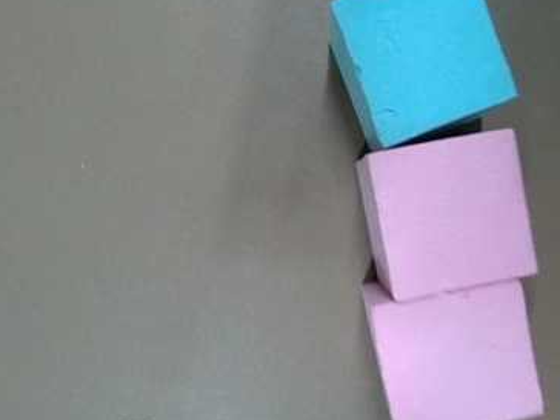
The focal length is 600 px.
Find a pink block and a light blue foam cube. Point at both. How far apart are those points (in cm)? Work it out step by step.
Pink block: at (454, 351), depth ≈ 24.4 cm
Light blue foam cube: at (414, 37), depth ≈ 23.6 cm
Offset across the image ≈ 12.7 cm
Depth offset = 24.4 − 23.6 = 0.8 cm
Distance = √(offset across the image² + depth offset²) = √(12.7² + 0.8²) = 12.7 cm
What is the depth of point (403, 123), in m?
0.24
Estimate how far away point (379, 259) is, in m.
0.27
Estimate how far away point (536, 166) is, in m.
0.30
